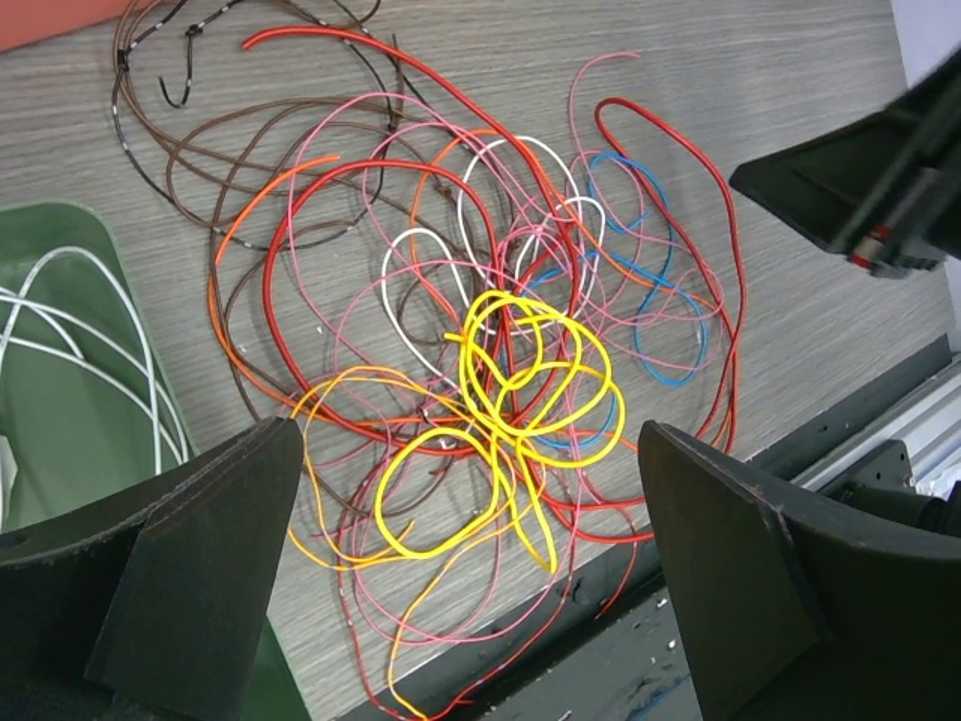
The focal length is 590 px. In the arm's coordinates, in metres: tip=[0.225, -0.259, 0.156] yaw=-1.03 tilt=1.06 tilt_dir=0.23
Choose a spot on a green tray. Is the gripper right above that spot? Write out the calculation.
Green tray: at (81, 443)
Spot straight below the gripper: (324, 429)
Error right in the picture: about -0.093 m
Error up in the picture: about -0.005 m
Picture right, in the arm's axes = (cos(yaw), sin(yaw)) = (cos(-1.03), sin(-1.03)) = (0.515, -0.857)
Picture up, in the arm's axes = (-sin(yaw), cos(yaw)) = (0.857, 0.515)
Move = error right * picture right + error up * picture up = -0.093 * (0.515, -0.857) + (-0.005) * (0.857, 0.515) = (-0.052, 0.077) m
Target = tip + move = (0.225, -0.259) + (-0.052, 0.077) = (0.173, -0.182) m
Length of the move = sqrt((-0.052)^2 + 0.077^2) = 0.093 m
Lined up (within 0.02 m)? 0.093 >= 0.02, so no
